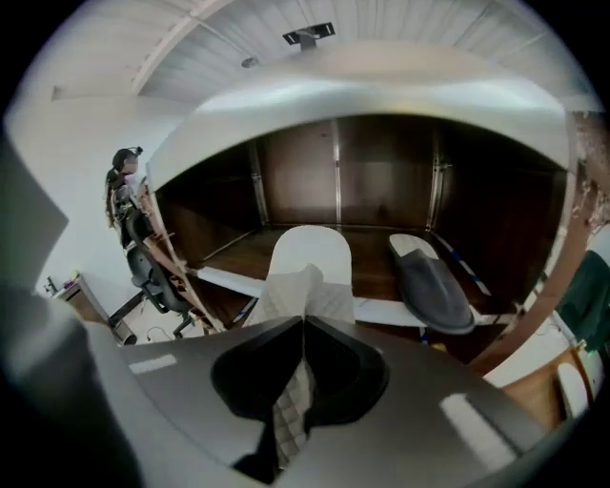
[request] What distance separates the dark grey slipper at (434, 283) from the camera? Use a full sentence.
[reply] The dark grey slipper at (434, 283) has a depth from the camera of 164 mm.
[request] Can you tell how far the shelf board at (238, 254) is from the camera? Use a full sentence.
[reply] From the viewpoint of this photo, the shelf board at (238, 254) is 397 mm away.
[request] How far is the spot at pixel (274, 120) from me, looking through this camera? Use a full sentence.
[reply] The distance between the lens and the spot at pixel (274, 120) is 114 mm.
